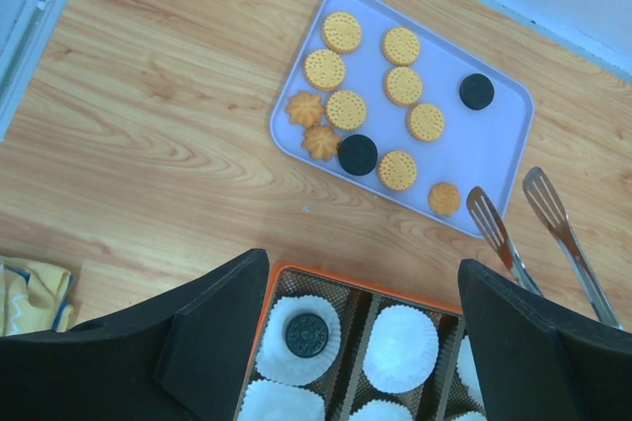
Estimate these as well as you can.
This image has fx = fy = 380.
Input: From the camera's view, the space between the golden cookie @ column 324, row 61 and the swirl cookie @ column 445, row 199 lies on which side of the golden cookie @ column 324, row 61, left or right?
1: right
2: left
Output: 1: right
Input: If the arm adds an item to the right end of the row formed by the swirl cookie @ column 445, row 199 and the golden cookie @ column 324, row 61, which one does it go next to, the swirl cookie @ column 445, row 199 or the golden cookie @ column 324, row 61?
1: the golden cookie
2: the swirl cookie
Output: 2: the swirl cookie
